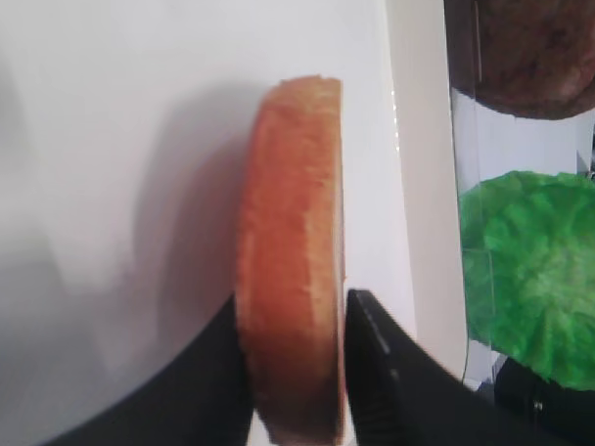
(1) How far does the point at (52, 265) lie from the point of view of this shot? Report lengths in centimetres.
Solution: Depth: 11.1 centimetres.
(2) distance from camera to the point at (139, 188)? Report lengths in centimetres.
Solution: The depth is 12.6 centimetres.
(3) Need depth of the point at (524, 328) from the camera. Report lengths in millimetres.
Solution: It's about 280 millimetres away.
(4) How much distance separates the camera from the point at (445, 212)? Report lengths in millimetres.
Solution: Somewhere near 234 millimetres.
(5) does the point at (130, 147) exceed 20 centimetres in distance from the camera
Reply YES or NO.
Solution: NO
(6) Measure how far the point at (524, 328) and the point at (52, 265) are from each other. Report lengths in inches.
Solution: 10.1 inches
